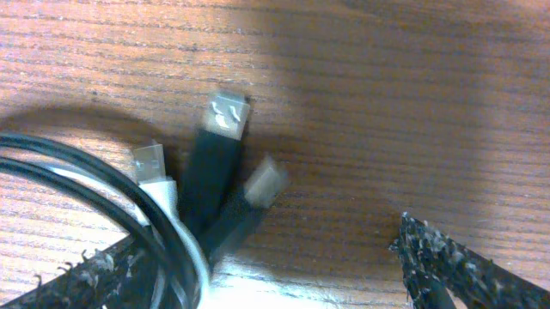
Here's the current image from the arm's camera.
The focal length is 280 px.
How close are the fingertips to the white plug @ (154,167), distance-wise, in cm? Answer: 5.0
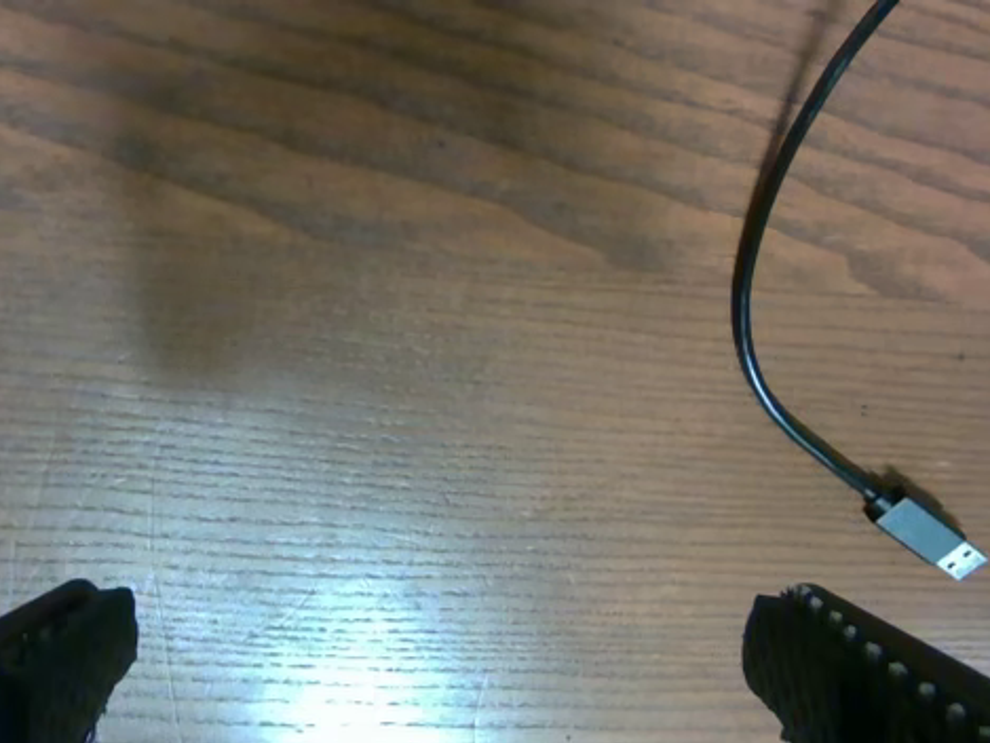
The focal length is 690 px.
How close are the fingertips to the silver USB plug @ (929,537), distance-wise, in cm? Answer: 19.8
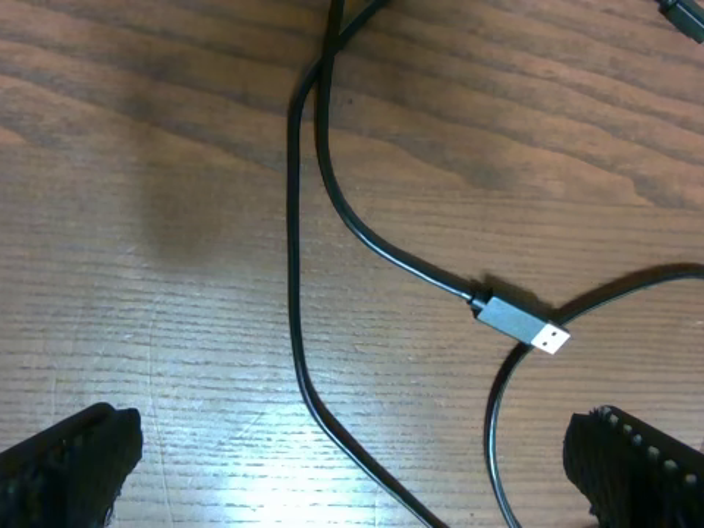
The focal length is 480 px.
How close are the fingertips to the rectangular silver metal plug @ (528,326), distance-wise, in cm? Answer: 12.6
